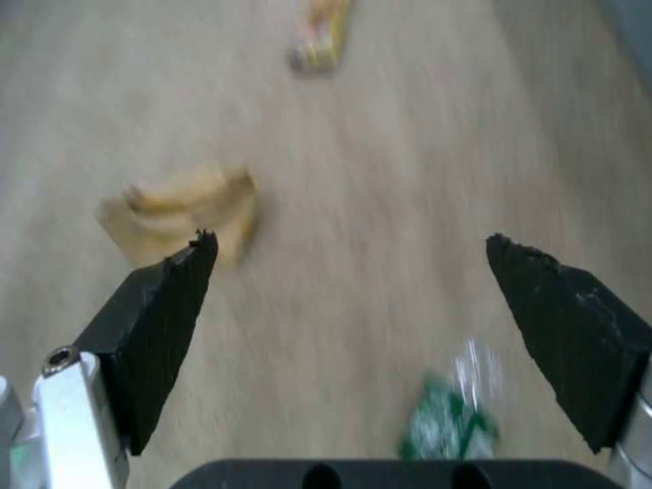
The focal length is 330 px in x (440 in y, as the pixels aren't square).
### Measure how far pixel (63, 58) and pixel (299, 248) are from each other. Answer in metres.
~0.658 m

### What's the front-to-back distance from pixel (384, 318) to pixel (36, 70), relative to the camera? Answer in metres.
~0.349 m

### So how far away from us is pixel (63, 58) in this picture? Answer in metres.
~0.676 m

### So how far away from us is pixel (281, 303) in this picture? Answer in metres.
~0.363 m

